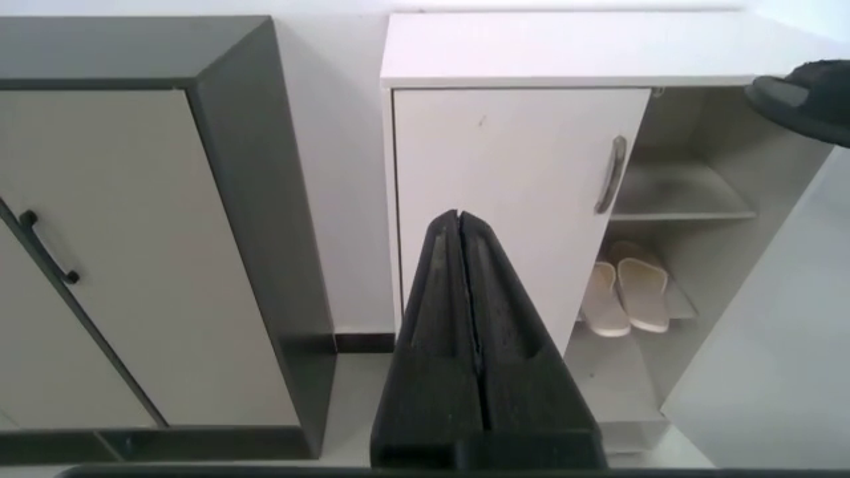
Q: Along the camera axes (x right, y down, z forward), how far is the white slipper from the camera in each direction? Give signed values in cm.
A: 38.0, 5.4, 76.9
